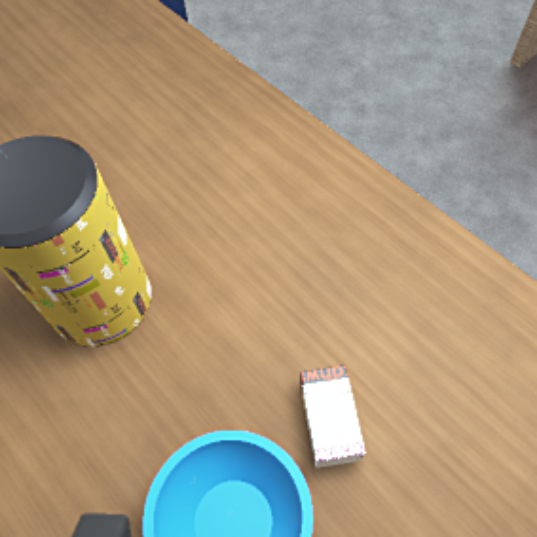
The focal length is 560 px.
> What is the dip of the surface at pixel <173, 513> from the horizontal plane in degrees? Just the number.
58
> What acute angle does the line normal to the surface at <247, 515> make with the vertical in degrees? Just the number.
0
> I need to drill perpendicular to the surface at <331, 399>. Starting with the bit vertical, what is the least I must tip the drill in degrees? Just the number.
0
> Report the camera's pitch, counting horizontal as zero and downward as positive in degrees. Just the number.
59
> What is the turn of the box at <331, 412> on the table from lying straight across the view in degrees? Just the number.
82
